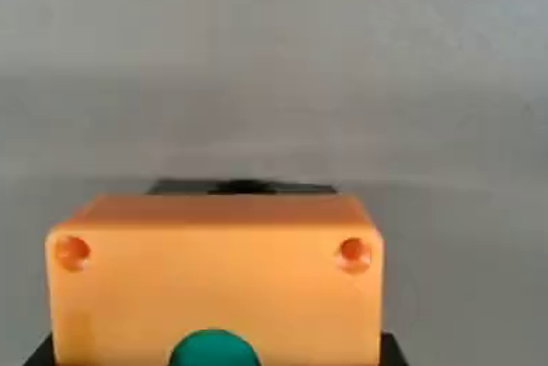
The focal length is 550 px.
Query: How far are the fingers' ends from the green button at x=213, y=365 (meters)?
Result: 0.027 metres
